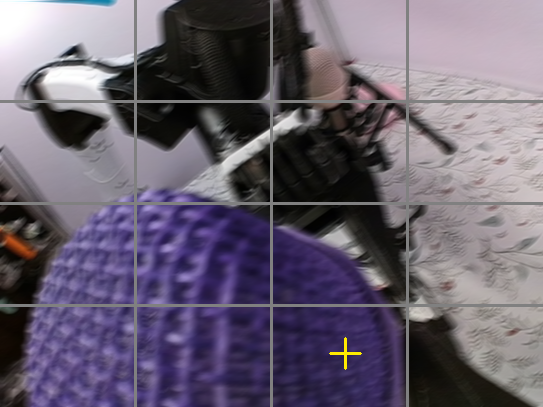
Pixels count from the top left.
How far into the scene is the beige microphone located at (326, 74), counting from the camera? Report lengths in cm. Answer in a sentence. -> The beige microphone located at (326, 74) is at a depth of 27.5 centimeters.
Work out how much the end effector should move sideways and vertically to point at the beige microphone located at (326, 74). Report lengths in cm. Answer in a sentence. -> The horizontal and vertical correction to target the beige microphone located at (326, 74) is 2.9 centimeters right and 6.1 centimeters up.
